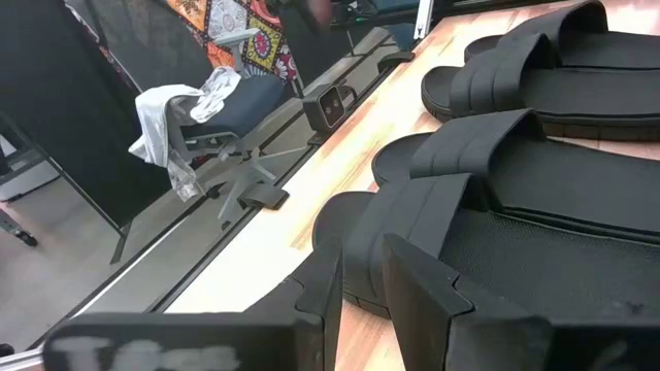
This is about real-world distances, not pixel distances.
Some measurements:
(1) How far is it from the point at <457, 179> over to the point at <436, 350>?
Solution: about 16.7 cm
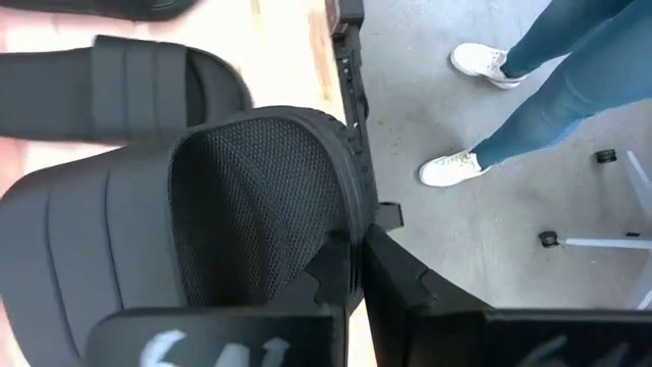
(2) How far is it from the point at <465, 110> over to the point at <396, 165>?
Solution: about 32.3 cm
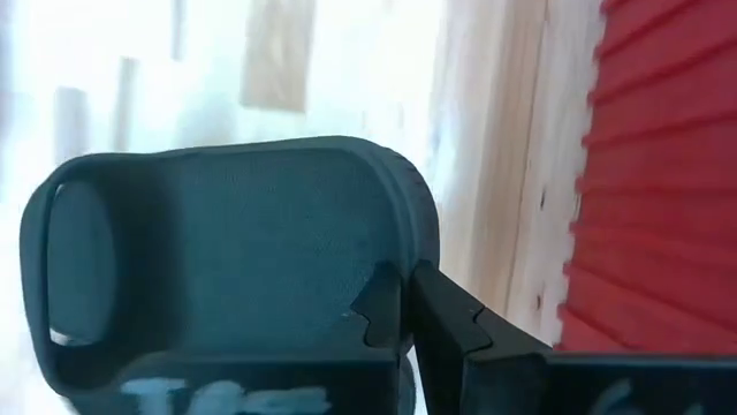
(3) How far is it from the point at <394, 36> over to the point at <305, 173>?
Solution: about 17.6 cm
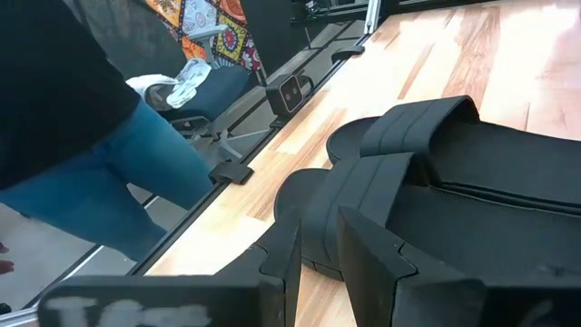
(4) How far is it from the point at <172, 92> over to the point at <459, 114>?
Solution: about 159.2 cm
